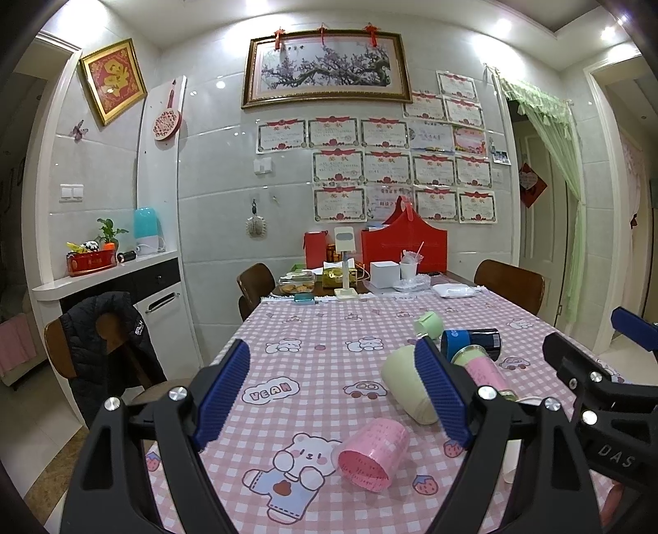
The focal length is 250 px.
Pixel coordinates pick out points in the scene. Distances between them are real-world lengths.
[request] Quick check: how far is the spot at [245, 204] from the spot at [173, 203]?
[reply] Straight-line distance, the spot at [245, 204] to the spot at [173, 203]: 0.48 m.
[request] Given 3 m, is the spot at [171, 203] nearer the camera than that?
[reply] Yes.
[request] How far does the pink cup @ [372, 454] lie from the point of view of this shot?
[reply] Looking through the camera, the pink cup @ [372, 454] is about 0.19 m away.
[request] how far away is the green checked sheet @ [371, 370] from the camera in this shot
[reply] I'd need a view that shows the green checked sheet, and this one doesn't.
[request] Where in the image do you see a cream cup, and how far from the camera (in metres)?
[reply] [407, 380], 0.31 m
